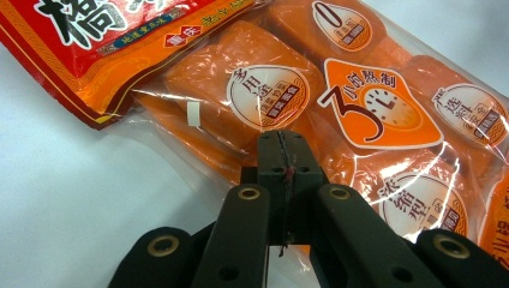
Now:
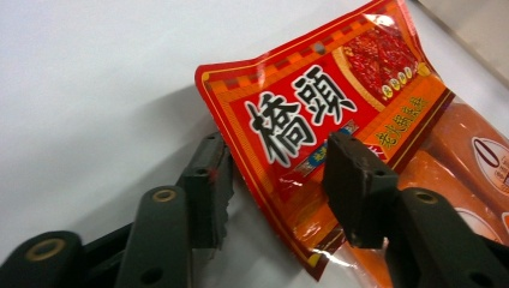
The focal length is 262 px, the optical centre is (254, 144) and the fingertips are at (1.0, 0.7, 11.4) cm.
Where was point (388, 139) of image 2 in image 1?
[213, 20]
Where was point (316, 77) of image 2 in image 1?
out of view
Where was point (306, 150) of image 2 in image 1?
[113, 34]
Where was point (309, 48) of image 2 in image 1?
out of view
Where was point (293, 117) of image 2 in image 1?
[101, 4]
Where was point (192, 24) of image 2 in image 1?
out of view
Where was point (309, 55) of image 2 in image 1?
out of view
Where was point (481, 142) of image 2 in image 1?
[326, 6]
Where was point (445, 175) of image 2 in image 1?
[262, 37]
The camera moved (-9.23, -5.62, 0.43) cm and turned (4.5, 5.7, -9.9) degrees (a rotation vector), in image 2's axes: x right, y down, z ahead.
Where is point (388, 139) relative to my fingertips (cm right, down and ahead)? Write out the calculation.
Same point in image 1: (213, 20)
Lens distortion: small
With the camera's turn undone = (213, 20) rotated by (-4.5, -5.7, 9.9) degrees = (208, 35)
Shift in x = 208 - 388 = -180 px
Pixels from centre = 208 - 254 = -46 px
Depth = (focal length · move right - pixels from centre · move ahead) / shift = (262 · (-9.23) - (-46) · 0.43) / (-180) = (-2418.26 - (-19.78)) / (-180) = -2398.48 / (-180) = 13.3 cm
Right of the camera = (x - centre x) · depth / focal length = (388 - 254) · 13.3 / 262 = 6.8 cm
Down from the camera = (y - centre y) · depth / focal length = (139 - 144) · 13.3 / 262 = -0.3 cm
From the fingertips = (right, down, depth) - fingertips = (6.8, -0.3, 13.3) - (1.0, 0.7, 11.4) = (5.8, -1.0, 1.9) cm
Between the fingers? no
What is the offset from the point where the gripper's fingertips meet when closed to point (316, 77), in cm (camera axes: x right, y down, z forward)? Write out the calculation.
Same point in image 1: out of view, so can't triangulate
Depth ≈ 13.8 cm
Right of the camera = (x - centre x) · depth / focal length = (316 - 254) · 13.8 / 262 = 3.3 cm
Down from the camera = (y - centre y) · depth / focal length = (77 - 144) · 13.8 / 262 = -3.5 cm
From the fingertips = (right, down, depth) - fingertips = (3.3, -3.5, 13.8) - (1.0, 0.7, 11.4) = (2.3, -4.2, 2.4) cm
Between the fingers? no
